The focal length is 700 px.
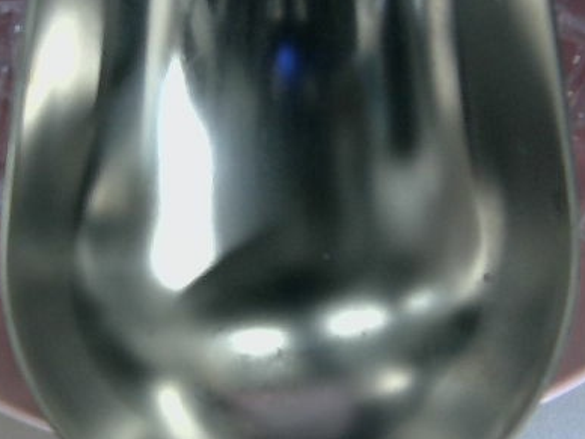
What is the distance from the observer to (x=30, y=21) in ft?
0.372

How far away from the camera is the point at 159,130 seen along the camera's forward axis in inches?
5.18

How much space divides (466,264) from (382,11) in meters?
0.051

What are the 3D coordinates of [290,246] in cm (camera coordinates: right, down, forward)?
(-0.1, 0.5, 13.9)

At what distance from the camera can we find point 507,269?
0.132 m

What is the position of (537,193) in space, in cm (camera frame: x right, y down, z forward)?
(4.3, -0.5, 12.9)

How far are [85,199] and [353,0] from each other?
0.064 metres

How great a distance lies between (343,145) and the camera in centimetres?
13.9

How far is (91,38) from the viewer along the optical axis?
121mm

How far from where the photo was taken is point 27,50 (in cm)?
11.4

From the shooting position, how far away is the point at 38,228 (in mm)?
121

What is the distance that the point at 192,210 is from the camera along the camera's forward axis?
0.135m

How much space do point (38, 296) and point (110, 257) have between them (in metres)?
0.015

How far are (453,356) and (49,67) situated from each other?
90 mm

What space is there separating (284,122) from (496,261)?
1.88 inches

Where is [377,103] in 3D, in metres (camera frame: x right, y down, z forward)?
(0.017, -0.023, 0.138)

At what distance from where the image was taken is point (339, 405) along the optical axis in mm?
134

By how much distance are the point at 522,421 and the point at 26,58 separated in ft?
0.348
